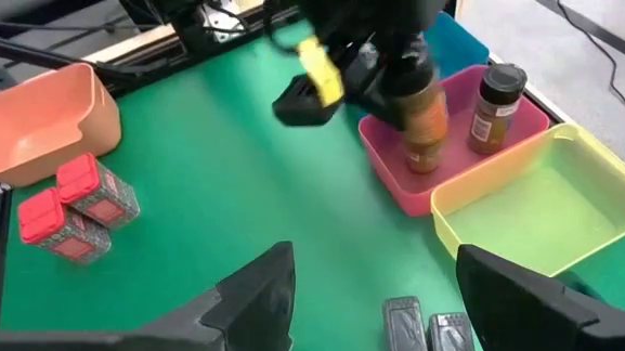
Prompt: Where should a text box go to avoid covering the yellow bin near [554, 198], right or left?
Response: left

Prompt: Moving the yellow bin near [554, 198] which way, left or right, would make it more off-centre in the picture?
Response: right

